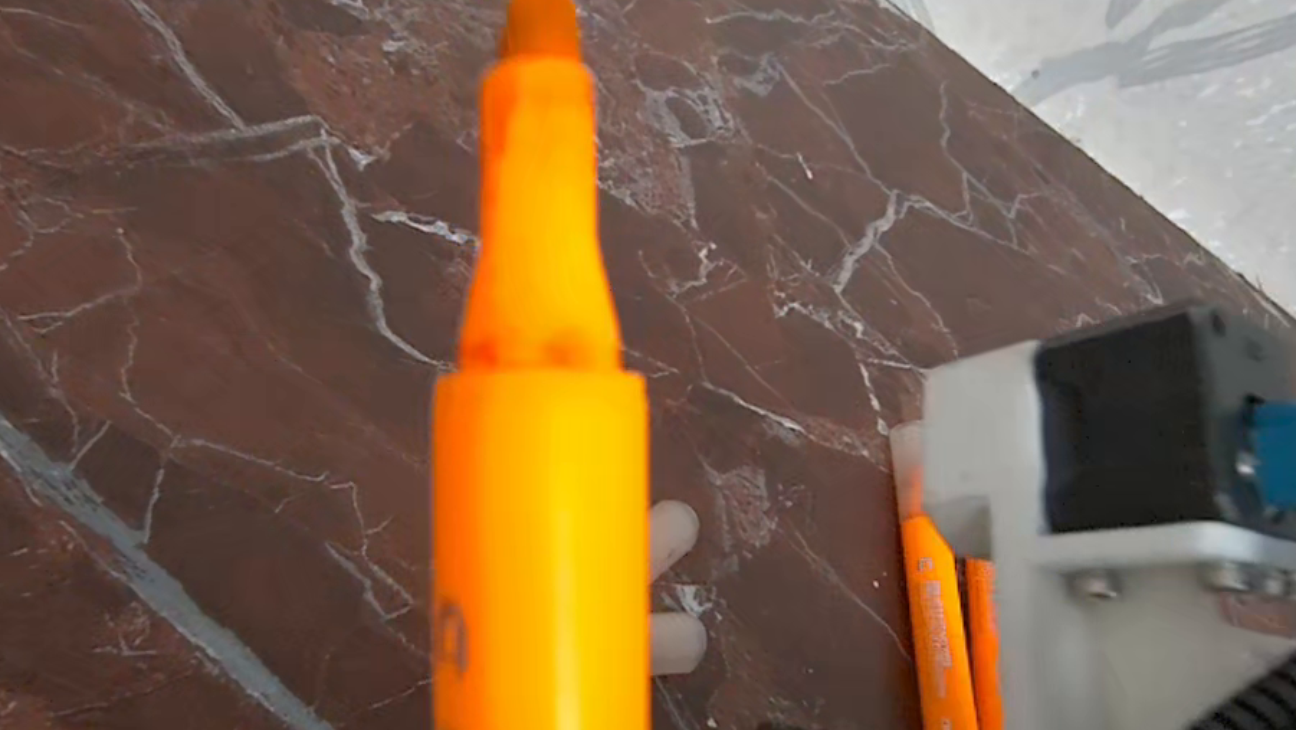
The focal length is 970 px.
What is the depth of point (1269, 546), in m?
0.133
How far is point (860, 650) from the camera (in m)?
0.305
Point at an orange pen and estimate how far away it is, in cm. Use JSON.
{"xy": [538, 462], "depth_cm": 6.1}
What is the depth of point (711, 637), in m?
0.279
